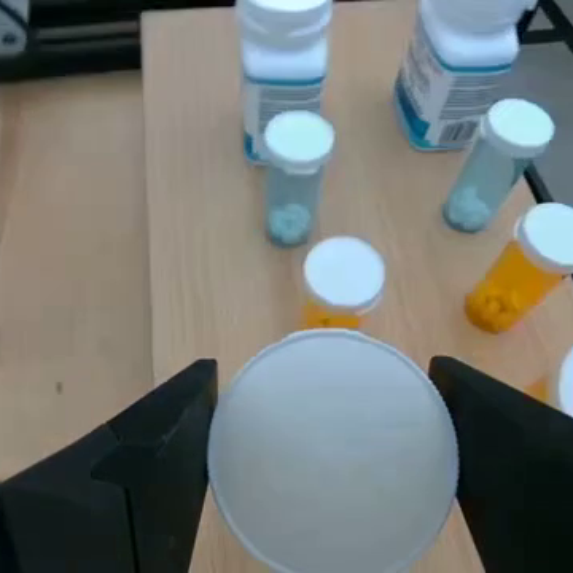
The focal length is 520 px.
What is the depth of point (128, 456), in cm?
6.4
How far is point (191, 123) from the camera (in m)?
0.277
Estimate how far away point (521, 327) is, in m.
0.227
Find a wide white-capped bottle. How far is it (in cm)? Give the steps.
Pixel: (335, 430)
Endpoints: (209, 451), (457, 451)
Size in pixels = 457 − 209 = 248 px
Physical size ≈ 4.4 cm
Depth = focal length × physical size / size in pixels = 520 × 4.4 / 248 = 9.2 cm
